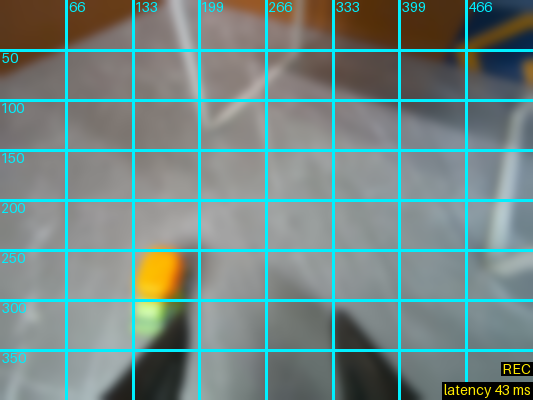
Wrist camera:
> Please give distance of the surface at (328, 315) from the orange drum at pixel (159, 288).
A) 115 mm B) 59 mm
A) 115 mm
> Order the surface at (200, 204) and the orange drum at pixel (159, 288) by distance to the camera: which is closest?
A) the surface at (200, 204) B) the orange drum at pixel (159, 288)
B) the orange drum at pixel (159, 288)
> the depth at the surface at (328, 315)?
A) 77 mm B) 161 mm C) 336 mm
B) 161 mm
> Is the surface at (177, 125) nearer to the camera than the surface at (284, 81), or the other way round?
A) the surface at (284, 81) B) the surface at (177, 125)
B) the surface at (177, 125)
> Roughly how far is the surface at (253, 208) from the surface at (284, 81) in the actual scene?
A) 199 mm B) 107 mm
A) 199 mm
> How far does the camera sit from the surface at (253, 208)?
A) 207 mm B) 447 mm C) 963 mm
A) 207 mm
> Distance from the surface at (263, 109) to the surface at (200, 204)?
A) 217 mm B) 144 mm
B) 144 mm
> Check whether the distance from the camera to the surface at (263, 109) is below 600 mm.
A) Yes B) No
A) Yes
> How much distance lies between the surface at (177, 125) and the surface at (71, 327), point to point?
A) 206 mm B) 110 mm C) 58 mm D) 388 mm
A) 206 mm
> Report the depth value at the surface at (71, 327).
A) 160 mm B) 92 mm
A) 160 mm
